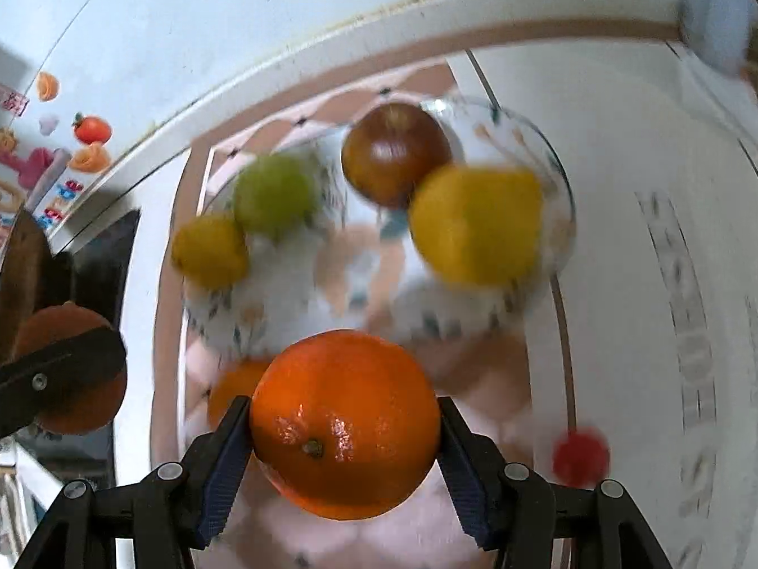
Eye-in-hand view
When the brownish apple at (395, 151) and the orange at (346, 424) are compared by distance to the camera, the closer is the orange.
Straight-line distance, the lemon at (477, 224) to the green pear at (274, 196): 13.0 centimetres.
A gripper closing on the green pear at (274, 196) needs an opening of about 6.3 centimetres.
